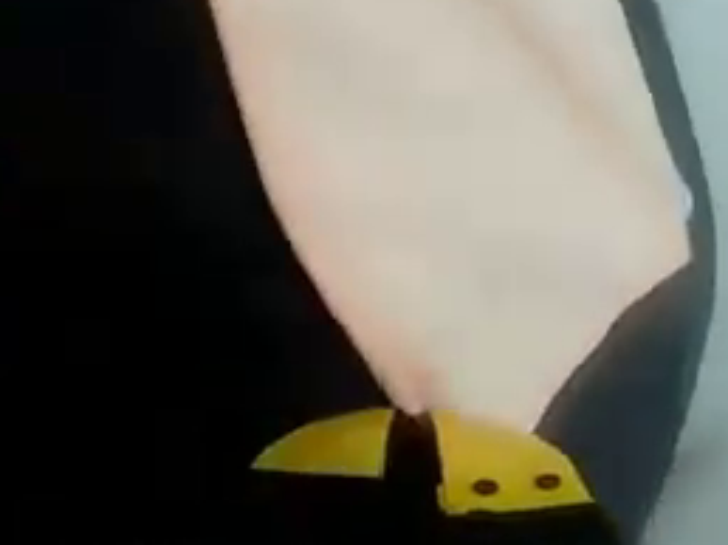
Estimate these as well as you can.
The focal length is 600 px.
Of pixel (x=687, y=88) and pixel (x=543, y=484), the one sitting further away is pixel (x=687, y=88).
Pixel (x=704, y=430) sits 60 cm from the camera.
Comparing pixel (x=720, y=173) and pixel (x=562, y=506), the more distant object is pixel (x=720, y=173).
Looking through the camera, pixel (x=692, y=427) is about 61 cm away.
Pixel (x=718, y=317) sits 56 cm from the camera.
